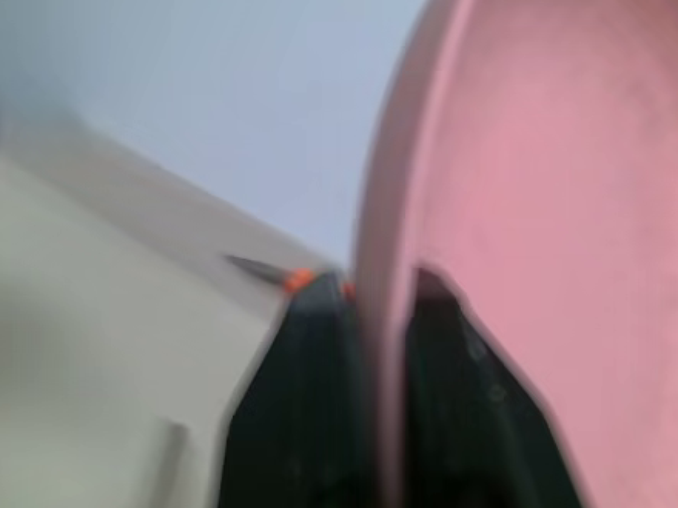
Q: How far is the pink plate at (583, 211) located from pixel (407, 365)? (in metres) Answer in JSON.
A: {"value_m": 0.116}
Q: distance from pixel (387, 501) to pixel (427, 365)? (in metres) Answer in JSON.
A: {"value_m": 0.016}
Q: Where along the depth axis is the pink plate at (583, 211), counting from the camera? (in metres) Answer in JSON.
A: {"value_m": 0.167}
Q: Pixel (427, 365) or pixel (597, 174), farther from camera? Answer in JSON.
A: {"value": "pixel (597, 174)"}
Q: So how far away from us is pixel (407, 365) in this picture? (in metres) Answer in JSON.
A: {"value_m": 0.070}
